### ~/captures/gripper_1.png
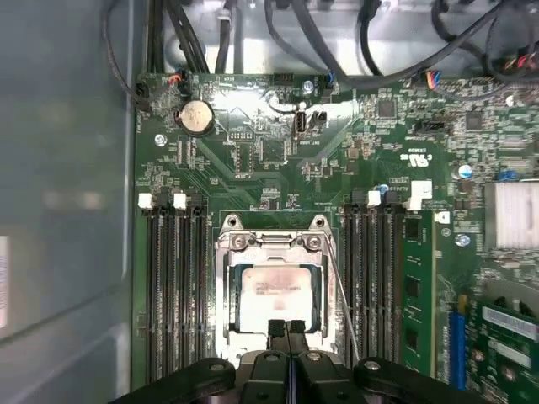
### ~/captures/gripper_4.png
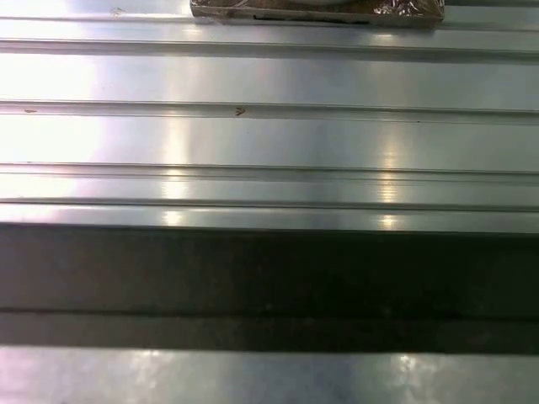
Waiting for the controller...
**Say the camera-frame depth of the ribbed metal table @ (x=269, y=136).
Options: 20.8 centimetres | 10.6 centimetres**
20.8 centimetres

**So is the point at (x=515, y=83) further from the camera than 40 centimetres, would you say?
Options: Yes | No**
No

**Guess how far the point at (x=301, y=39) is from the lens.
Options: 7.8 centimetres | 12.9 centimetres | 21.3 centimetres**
21.3 centimetres

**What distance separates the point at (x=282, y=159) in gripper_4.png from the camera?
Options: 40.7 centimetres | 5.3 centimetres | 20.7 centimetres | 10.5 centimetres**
20.7 centimetres

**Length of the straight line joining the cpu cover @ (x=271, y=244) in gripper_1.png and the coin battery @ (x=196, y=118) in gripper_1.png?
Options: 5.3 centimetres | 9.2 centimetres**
9.2 centimetres

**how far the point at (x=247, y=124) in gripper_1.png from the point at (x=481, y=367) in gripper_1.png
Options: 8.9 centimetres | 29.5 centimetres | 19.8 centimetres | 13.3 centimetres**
19.8 centimetres

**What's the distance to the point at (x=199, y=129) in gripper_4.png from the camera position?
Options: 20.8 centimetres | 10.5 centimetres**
20.8 centimetres

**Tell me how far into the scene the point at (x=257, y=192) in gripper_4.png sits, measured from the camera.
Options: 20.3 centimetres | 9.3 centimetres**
20.3 centimetres

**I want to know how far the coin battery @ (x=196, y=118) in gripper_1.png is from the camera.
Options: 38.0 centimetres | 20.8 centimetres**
20.8 centimetres

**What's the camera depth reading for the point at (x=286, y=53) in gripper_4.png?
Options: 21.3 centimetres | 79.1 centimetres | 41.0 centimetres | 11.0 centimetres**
21.3 centimetres

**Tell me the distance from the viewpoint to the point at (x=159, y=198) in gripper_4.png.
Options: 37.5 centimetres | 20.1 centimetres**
20.1 centimetres

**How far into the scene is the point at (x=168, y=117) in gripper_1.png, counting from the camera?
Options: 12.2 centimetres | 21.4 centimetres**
21.4 centimetres

